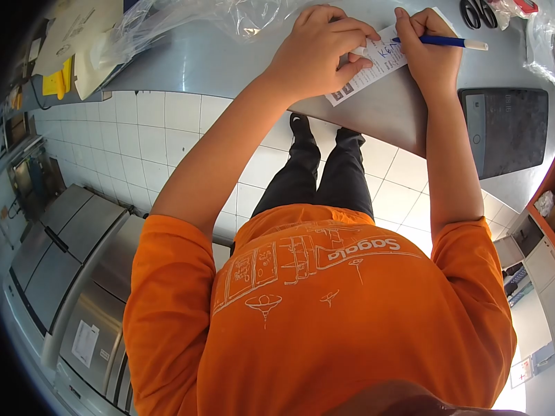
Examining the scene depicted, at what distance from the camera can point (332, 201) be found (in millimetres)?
558

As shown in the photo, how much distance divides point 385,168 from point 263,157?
76.3cm

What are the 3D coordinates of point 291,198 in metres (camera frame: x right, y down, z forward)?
(0.042, -0.030, 0.663)

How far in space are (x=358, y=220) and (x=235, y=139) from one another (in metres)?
0.376

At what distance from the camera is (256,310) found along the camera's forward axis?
0.161 metres

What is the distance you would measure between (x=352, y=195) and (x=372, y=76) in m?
0.376

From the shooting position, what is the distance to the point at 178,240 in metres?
0.202

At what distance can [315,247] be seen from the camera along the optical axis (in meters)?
0.217

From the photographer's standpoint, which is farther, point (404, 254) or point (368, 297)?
point (404, 254)

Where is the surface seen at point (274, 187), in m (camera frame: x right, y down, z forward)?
(-0.011, -0.066, 0.700)

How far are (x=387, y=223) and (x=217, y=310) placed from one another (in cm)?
145.6

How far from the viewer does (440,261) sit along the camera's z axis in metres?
0.217

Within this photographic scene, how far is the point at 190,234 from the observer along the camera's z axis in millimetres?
219

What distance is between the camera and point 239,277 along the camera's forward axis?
18.4 cm

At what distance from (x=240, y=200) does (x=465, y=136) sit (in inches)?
55.75

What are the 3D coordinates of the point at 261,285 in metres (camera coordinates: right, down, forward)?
(-0.015, 0.067, 0.177)

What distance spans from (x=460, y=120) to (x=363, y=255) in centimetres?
21.2

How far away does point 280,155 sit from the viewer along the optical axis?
126.7 centimetres

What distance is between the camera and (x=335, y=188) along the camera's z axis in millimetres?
610
